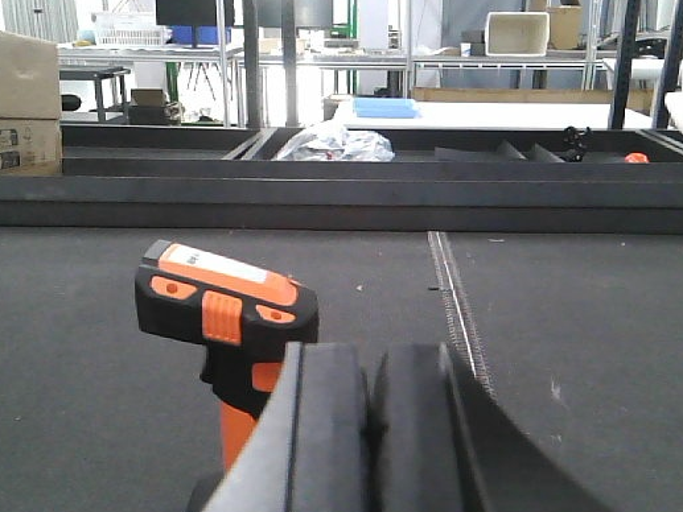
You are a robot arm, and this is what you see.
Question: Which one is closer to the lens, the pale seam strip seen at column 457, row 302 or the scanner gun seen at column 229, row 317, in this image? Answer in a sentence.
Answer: The closer one is the scanner gun.

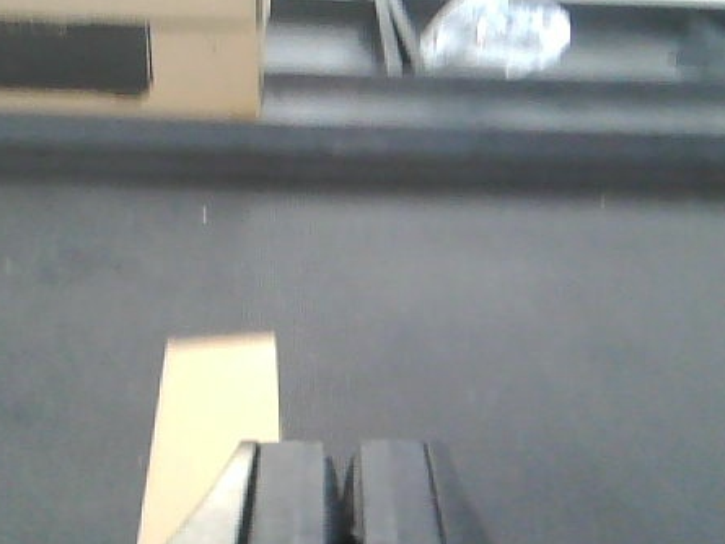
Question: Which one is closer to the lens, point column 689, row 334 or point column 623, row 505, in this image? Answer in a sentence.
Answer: The closer one is point column 623, row 505.

